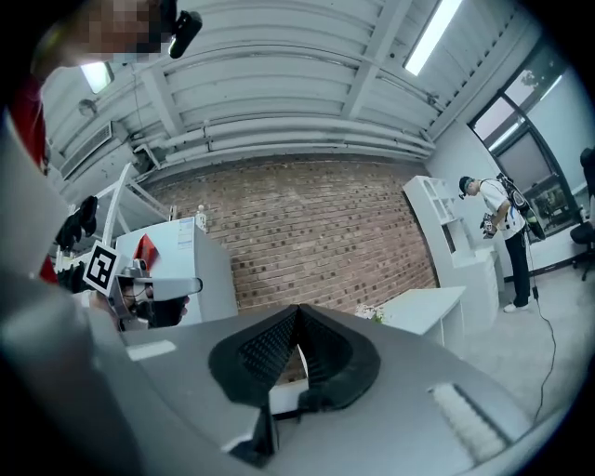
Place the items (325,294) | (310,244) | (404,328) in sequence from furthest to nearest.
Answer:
1. (310,244)
2. (325,294)
3. (404,328)

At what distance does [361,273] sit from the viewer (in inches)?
46.26

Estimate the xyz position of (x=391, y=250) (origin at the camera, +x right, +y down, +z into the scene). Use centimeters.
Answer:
(95.6, 14.9, 130.1)

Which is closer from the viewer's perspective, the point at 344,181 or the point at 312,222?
the point at 312,222

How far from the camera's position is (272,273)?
3.520 ft

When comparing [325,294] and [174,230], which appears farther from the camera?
[325,294]

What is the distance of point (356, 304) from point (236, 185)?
156.9cm

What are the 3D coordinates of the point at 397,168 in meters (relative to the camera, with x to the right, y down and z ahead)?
(1.506, -1.042, 1.785)

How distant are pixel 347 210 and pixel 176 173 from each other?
1.998m

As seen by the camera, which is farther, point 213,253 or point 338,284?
point 338,284

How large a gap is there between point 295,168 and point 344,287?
129.4cm

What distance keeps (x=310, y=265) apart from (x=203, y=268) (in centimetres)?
80.2

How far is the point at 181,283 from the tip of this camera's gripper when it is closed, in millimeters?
174

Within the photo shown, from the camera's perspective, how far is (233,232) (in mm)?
1129

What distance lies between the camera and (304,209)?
1.294m

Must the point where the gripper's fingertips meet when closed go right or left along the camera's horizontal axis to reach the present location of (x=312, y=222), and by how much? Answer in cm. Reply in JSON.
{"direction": "right", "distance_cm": 12.6}

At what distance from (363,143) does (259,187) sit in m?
1.468

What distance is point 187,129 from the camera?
1091mm

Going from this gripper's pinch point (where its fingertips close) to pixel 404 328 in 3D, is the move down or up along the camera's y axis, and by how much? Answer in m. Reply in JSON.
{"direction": "down", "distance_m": 0.460}

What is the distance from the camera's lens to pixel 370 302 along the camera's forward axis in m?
1.101

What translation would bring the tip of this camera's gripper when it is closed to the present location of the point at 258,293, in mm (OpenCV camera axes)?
(-306, 386, 903)

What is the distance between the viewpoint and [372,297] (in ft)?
3.664

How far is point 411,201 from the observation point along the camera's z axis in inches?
57.59

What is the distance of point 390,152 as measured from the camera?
1.789 metres

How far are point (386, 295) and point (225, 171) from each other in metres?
2.045

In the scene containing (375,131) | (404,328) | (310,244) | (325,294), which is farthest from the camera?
(375,131)

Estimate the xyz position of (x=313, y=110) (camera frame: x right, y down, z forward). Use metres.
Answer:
(0.167, -1.508, 1.339)
